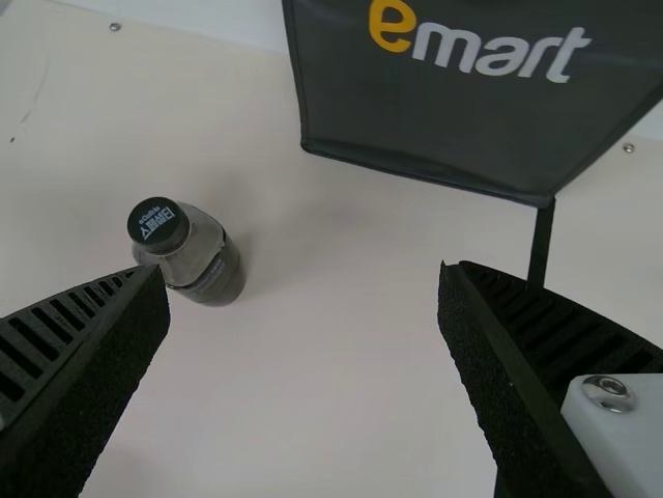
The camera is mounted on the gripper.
Question: Along the viewing direction, how far away is point (213, 426)?
A) 2.1 inches
B) 4.1 inches
C) 15.4 inches
D) 7.9 inches
Answer: C) 15.4 inches

Question: i need the depth for the bottle near (198, 254)
A) 3.5 inches
B) 23.3 inches
C) 6.6 inches
D) 12.4 inches
Answer: D) 12.4 inches

Question: Going by depth from the camera, is point (522, 442) the nearer one relative to point (586, 107)?
A) No
B) Yes
Answer: B) Yes

Question: Is point (107, 26) less than 9.5 inches out from the lens?
A) Yes
B) No
Answer: B) No

Question: Point (261, 142) is further than point (540, 185) by how much?
A) 19.2 inches
B) 5.1 inches
C) 2.6 inches
D) 9.9 inches
Answer: C) 2.6 inches

Question: Depth reading at point (325, 273)?
A) 4.5 inches
B) 11.1 inches
C) 7.1 inches
D) 17.4 inches
Answer: D) 17.4 inches

Question: In three-dimensional space, how far apart are point (325, 273) and the bottle near (198, 254)?
A) 12.8 inches
B) 52.4 inches
C) 6.3 inches
D) 25.9 inches
Answer: C) 6.3 inches

Question: How far does point (586, 107) sit from point (522, 442)?
A) 7.4 inches
B) 13.0 inches
C) 22.9 inches
Answer: B) 13.0 inches

